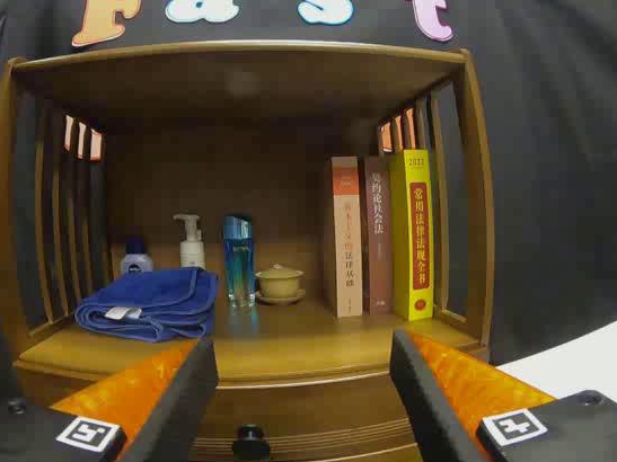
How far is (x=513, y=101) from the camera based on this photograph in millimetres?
1162

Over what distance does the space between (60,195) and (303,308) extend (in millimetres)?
458

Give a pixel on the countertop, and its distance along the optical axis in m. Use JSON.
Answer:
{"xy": [288, 344], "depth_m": 0.457}

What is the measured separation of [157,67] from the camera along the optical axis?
0.38 meters

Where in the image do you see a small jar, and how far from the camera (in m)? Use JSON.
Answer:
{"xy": [137, 259], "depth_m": 0.644}

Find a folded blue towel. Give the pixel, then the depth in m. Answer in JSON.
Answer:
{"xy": [150, 304], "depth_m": 0.465}

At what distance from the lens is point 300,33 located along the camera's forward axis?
1099mm

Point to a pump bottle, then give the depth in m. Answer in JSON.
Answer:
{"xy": [188, 240], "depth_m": 0.672}

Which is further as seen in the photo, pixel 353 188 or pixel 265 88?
pixel 353 188

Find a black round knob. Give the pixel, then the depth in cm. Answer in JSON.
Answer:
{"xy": [250, 443], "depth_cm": 32.5}

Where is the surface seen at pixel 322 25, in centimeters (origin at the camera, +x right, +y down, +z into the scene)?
(5.2, -81.4, 109.7)

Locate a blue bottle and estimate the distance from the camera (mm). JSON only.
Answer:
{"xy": [239, 257], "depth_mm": 664}

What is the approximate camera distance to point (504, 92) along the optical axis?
1.16m

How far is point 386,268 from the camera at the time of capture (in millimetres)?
578

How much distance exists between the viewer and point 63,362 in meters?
0.34

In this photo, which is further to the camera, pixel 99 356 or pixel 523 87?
pixel 523 87

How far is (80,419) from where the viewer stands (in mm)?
68

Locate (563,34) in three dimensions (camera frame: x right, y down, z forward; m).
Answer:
(1.012, -0.836, 0.979)

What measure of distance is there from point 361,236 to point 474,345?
268mm

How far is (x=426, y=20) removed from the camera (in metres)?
1.12

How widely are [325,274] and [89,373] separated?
45.8 cm

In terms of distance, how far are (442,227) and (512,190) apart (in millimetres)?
846

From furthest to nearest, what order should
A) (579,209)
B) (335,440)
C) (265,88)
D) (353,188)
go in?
(579,209) > (353,188) > (265,88) > (335,440)
